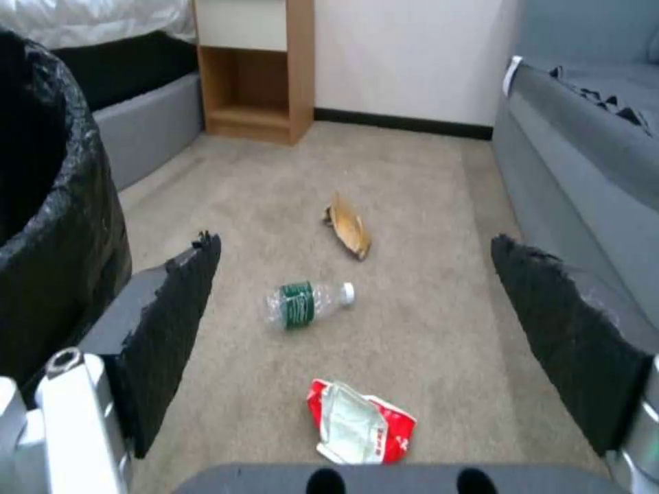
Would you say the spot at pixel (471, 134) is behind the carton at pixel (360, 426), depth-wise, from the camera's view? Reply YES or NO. YES
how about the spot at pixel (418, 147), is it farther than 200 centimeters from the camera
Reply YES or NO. NO
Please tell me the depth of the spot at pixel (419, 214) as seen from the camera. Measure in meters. 0.999 meters
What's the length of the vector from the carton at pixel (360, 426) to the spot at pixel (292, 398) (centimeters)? 12.9 centimeters
